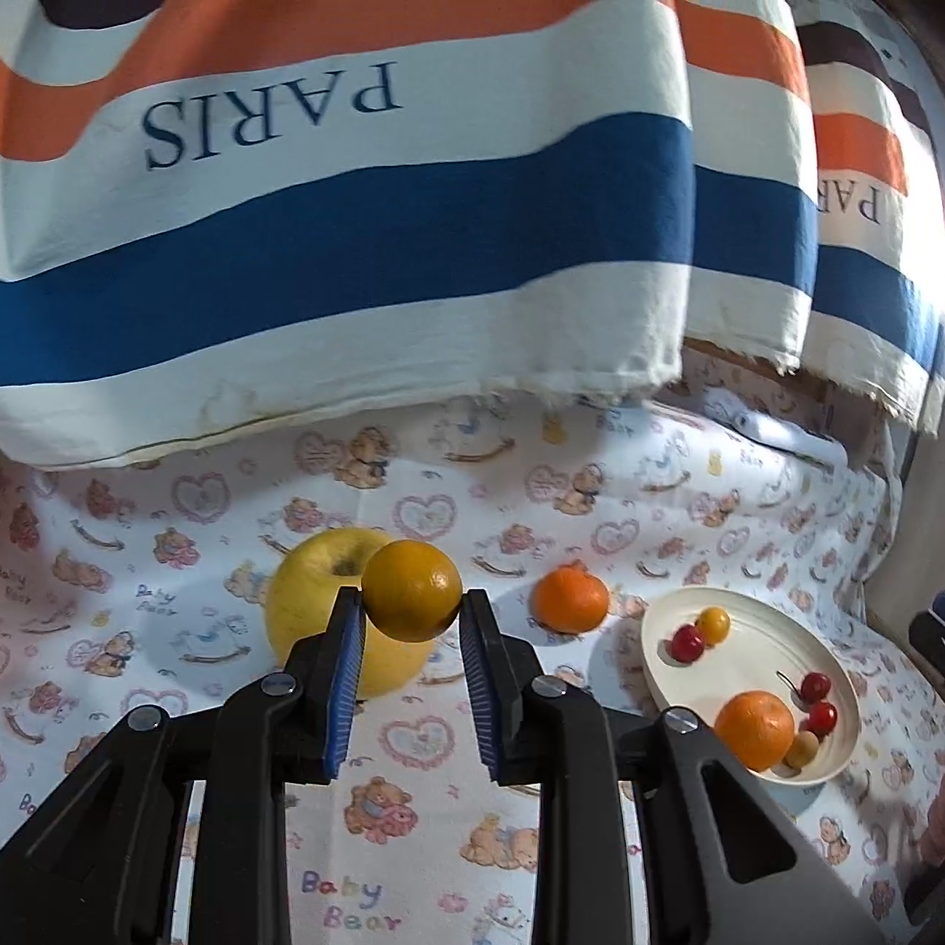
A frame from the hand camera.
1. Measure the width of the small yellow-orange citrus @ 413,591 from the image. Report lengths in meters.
0.027
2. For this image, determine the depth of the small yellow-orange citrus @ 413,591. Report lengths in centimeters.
11.2
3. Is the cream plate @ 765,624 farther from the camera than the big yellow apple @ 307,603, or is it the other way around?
cream plate
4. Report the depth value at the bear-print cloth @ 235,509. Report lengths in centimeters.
24.3
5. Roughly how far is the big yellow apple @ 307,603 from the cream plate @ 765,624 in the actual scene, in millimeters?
350
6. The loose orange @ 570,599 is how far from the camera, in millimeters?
255
